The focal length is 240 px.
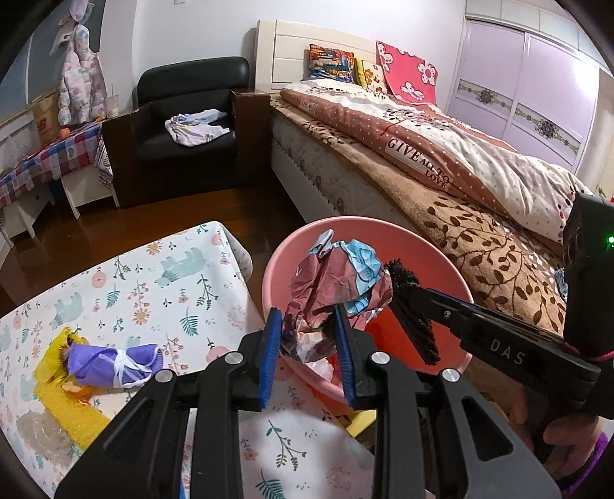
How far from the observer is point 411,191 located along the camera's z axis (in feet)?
1.454

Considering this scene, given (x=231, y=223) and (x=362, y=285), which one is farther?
(x=231, y=223)

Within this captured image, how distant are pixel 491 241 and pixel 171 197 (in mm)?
1405

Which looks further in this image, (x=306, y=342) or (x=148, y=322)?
(x=148, y=322)

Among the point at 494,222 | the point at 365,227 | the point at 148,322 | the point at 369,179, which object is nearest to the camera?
the point at 148,322

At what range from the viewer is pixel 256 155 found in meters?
1.187

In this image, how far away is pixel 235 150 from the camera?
1106 mm

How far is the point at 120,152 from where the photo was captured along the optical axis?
2.756ft

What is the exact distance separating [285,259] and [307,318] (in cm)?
12.7

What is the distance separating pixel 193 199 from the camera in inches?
46.59

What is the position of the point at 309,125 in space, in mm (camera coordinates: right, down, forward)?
(6, -463, 770)

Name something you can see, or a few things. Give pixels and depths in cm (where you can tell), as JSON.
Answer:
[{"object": "pink bin", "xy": [457, 284], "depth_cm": 23.6}, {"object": "bed", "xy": [441, 161], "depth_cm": 42.4}, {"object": "yellow wrapper", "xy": [63, 395]}, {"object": "black armchair", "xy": [188, 127], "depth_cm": 98.3}]

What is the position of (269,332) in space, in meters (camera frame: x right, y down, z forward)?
(-0.016, 0.033, 0.093)

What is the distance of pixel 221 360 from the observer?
71 mm

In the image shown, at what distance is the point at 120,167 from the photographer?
2.915 feet

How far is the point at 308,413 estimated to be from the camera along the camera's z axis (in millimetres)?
153

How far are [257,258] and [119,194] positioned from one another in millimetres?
938

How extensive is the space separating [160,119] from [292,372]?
5.313ft
